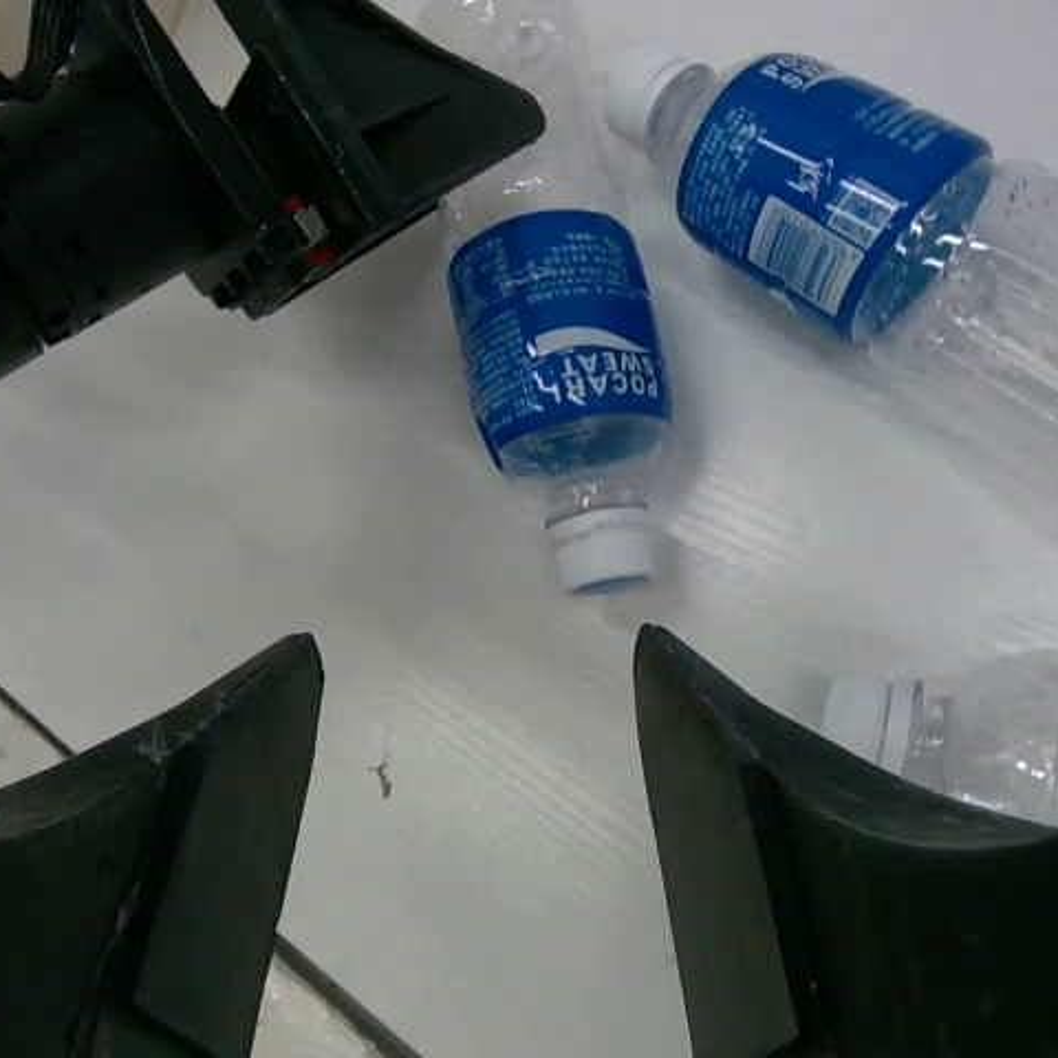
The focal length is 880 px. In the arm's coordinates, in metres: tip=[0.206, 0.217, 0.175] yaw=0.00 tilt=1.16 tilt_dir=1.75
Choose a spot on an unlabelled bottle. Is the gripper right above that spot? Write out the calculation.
Unlabelled bottle: pixel (1054, 739)
Where the gripper would land: (666, 700)
Error right in the image ≈ 0.106 m
Error up in the image ≈ -0.015 m
Image right, in the arm's axes = (cos(yaw), sin(yaw)) = (cos(0.00), sin(0.00)) = (1.000, 0.000)
Image up, in the arm's axes = (-sin(yaw), cos(yaw)) = (0.000, 1.000)
Move = error right × image right + error up × image up = 0.106 × (1.000, 0.000) + (-0.015) × (0.000, 1.000) = (0.106, -0.015) m
Target = tip + move = (0.206, 0.217) + (0.106, -0.015) = (0.312, 0.202) m
Length of the move = √(0.106² + (-0.015)²) = 0.107 m
Lined up (within 0.02 m)? 0.107 ≥ 0.02, so no
